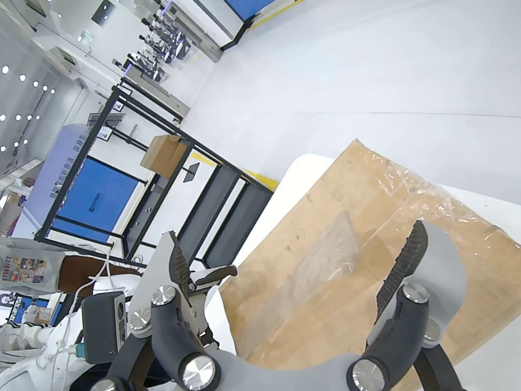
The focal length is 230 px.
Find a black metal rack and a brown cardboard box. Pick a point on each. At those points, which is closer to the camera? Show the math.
Black metal rack: pixel (235, 227), depth ≈ 164.2 cm
Brown cardboard box: pixel (165, 151), depth ≈ 116.2 cm
Comparison: 116.2 < 164.2
Answer: brown cardboard box
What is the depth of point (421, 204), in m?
0.20
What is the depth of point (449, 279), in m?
0.08
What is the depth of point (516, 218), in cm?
28.3
